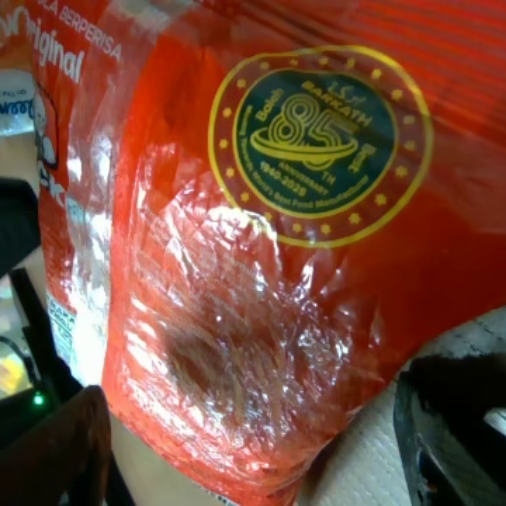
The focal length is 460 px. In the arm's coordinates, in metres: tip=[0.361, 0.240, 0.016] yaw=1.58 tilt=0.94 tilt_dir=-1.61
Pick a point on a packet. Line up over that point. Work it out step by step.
Packet: at (335, 167)
Where the gripper would land: (240, 418)
Offset right in the image ≈ 0.022 m
Offset up in the image ≈ 0.057 m
Image right, in the arm's axes = (cos(yaw), sin(yaw)) = (cos(1.58), sin(1.58)) = (-0.009, 1.000)
Image up, in the arm's axes = (-sin(yaw), cos(yaw)) = (-1.000, -0.009)
Move = offset right × image right + offset up × image up = 0.022 × (-0.009, 1.000) + 0.057 × (-1.000, -0.009) = (-0.057, 0.021) m
Target = tip + move = (0.361, 0.240) + (-0.057, 0.021) = (0.304, 0.261) m
Distance to move = √((-0.057)² + 0.021²) = 0.061 m
Lined up already (within 0.02 m)? 0.061 ≥ 0.02, so no
